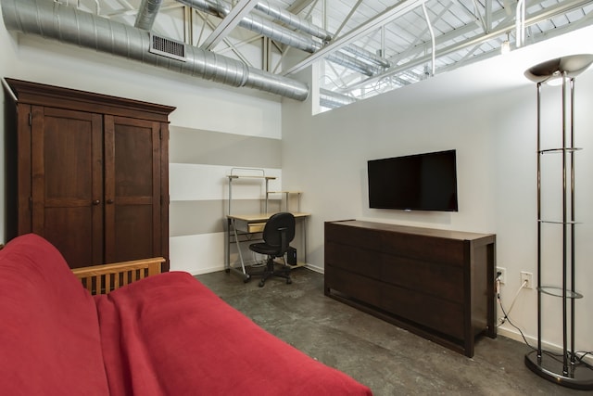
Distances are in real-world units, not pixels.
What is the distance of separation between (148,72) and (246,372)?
13.1 ft

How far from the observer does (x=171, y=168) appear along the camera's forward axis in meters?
3.94

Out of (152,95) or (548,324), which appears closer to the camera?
(548,324)

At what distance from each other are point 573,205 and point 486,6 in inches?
94.3

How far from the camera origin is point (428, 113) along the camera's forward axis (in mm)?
2887

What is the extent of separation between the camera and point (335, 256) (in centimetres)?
318

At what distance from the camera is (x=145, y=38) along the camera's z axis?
3.00 metres

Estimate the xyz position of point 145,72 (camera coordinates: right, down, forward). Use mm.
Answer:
(-2014, -1663, 3695)

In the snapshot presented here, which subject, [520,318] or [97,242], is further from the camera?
[97,242]

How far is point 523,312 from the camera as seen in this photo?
90.2 inches

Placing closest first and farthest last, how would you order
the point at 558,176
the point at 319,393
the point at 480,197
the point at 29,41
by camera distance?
the point at 319,393
the point at 558,176
the point at 480,197
the point at 29,41

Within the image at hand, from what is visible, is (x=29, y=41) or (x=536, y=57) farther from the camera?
(x=29, y=41)

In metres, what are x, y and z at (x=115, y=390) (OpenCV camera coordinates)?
(-0.66, 0.70, 1.01)

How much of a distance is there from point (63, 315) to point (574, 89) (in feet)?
10.4

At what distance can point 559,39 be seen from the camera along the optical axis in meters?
2.03

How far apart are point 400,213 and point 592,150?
1.59 m

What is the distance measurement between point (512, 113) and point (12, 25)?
4.42 m

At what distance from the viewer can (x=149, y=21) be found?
3.02 metres

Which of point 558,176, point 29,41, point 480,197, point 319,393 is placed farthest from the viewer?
point 29,41

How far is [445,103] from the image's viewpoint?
9.00ft

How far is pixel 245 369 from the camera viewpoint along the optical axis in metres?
1.02

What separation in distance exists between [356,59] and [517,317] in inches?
148

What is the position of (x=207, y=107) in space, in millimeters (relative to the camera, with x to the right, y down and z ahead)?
(-1353, -1374, 4207)
